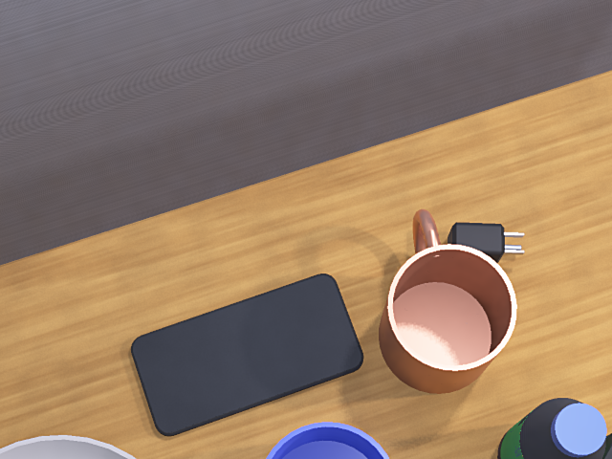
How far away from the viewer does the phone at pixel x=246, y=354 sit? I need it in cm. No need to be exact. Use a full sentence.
In camera coordinates, the phone at pixel x=246, y=354 has a depth of 91 centimetres.
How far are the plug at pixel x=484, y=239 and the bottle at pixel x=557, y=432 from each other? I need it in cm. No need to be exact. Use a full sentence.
As the crow flies, the plug at pixel x=484, y=239 to the bottle at pixel x=557, y=432 is 19 centimetres.
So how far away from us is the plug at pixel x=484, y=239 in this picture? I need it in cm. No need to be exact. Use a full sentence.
The plug at pixel x=484, y=239 lies at roughly 91 centimetres from the camera.
